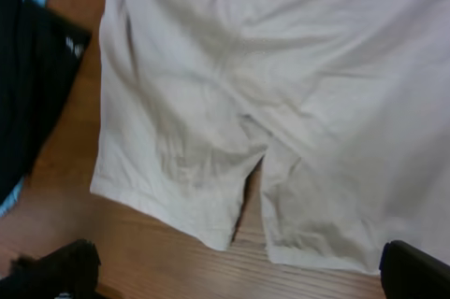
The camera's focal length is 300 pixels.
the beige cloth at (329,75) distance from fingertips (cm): 32.6
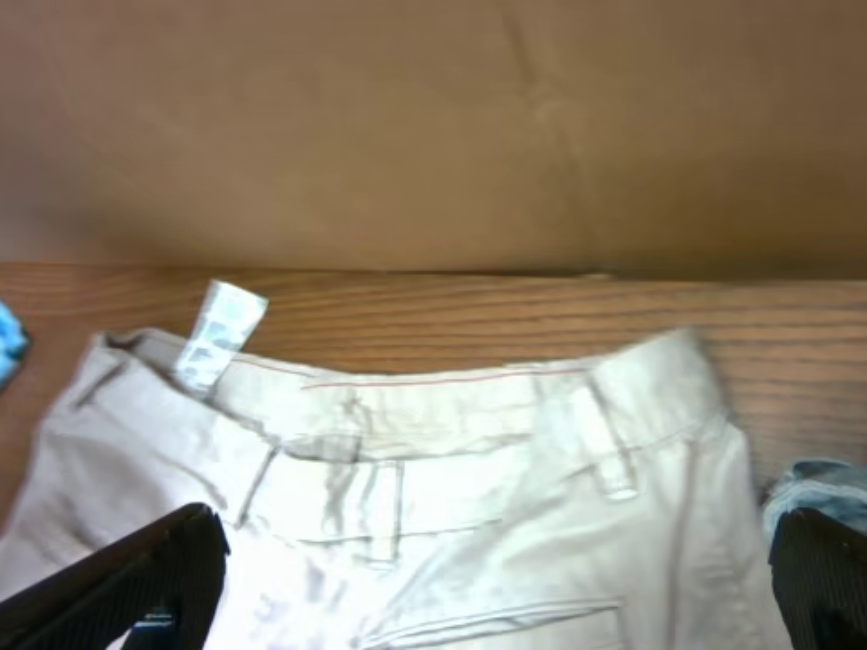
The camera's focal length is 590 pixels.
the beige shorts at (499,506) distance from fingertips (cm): 20.9
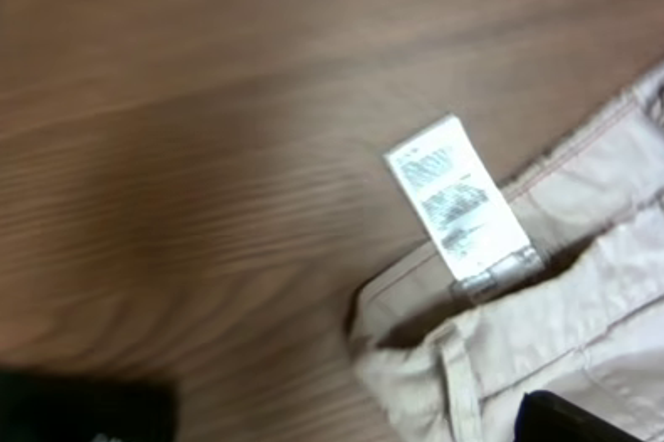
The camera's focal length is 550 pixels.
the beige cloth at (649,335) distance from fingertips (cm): 24.7
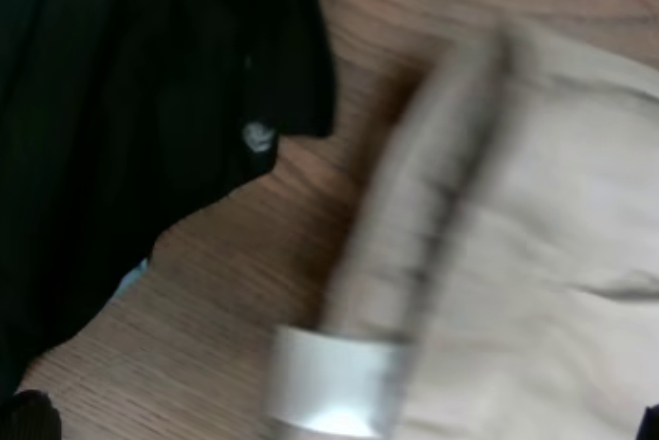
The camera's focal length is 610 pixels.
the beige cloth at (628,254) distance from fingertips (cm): 21.7
